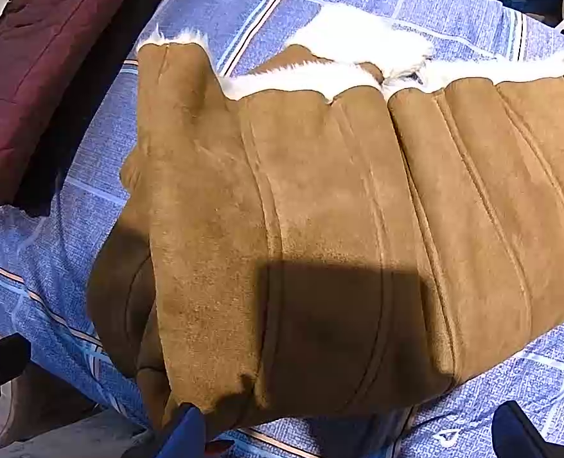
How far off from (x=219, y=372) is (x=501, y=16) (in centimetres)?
52.7

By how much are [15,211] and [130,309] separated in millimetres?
313

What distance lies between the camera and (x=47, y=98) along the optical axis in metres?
0.37

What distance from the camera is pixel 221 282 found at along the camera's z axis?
0.614ft

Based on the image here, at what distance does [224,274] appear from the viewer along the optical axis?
0.19 meters

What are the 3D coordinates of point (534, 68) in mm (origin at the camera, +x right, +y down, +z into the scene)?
(236, -172, 311)

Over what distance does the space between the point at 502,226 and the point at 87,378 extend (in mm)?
422

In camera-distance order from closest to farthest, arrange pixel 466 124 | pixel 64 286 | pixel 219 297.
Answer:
pixel 219 297 < pixel 466 124 < pixel 64 286

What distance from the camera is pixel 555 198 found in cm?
25.6

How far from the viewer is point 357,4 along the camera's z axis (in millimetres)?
442

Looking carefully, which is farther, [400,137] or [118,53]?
[118,53]

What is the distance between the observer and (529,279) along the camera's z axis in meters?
0.24

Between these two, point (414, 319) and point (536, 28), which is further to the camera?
point (536, 28)

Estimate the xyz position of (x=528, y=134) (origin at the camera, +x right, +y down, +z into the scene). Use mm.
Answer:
(195, -86, 272)

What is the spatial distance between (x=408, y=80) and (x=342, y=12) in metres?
0.15

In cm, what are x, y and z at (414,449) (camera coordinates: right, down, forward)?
(11.7, 20.1, 30.7)

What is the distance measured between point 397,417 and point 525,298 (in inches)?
6.38

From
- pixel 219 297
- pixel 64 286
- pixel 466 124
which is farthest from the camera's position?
pixel 64 286

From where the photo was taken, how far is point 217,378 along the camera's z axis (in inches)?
7.07

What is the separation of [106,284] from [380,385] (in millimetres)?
214

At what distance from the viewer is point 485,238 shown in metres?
0.24

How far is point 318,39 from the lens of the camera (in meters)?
0.40

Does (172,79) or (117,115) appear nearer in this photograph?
(172,79)
